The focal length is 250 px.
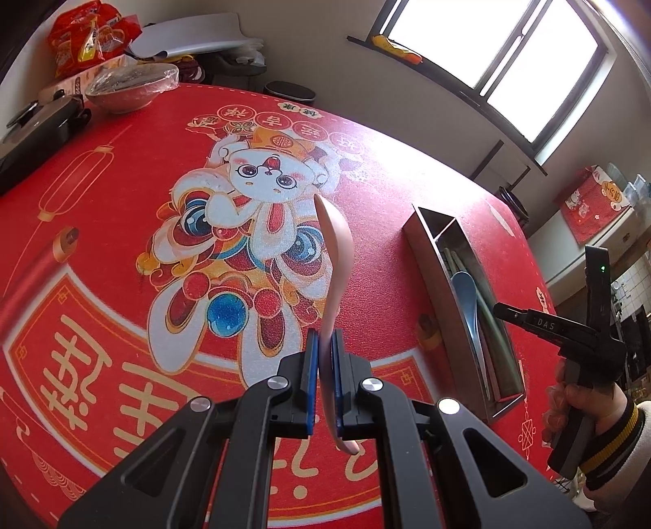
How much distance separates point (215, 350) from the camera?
0.174 metres

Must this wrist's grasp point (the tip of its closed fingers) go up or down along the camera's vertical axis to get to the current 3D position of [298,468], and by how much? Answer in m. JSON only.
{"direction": "down", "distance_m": 0.112}

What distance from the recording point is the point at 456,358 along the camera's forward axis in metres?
0.231

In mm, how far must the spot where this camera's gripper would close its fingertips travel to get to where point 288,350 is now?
77

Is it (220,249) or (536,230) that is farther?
(536,230)

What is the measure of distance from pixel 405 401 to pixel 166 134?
0.424m

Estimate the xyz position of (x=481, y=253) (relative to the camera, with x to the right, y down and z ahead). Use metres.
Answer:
(0.292, -0.032, 0.397)

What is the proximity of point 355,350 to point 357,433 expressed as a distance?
15.2cm

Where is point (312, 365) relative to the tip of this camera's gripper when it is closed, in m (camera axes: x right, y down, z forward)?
(-0.004, 0.001, -0.040)

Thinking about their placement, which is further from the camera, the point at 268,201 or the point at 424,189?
the point at 424,189

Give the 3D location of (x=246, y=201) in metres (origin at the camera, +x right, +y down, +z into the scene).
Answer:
(-0.086, -0.078, 0.266)

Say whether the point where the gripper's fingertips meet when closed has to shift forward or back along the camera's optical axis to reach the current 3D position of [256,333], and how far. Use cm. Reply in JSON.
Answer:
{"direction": "forward", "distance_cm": 6.3}

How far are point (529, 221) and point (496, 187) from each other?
0.589m

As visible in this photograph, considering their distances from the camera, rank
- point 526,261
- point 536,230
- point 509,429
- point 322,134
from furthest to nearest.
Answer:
point 536,230
point 526,261
point 322,134
point 509,429

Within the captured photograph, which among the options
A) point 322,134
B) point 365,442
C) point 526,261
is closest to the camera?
point 365,442

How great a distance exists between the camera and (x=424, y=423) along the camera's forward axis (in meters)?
0.065

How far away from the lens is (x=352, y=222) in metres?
0.307

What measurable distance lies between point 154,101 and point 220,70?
52.3cm

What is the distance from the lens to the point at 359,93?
100.2 centimetres

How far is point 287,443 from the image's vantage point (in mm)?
153

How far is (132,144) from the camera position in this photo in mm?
253

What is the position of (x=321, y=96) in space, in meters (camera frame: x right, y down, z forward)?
(-0.008, -0.862, 1.023)

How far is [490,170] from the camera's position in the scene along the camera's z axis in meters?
1.253

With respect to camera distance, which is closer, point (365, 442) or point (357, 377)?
point (357, 377)

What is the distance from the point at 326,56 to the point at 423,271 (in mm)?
1140

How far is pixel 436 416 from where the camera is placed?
63mm

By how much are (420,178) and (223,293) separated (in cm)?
43.6
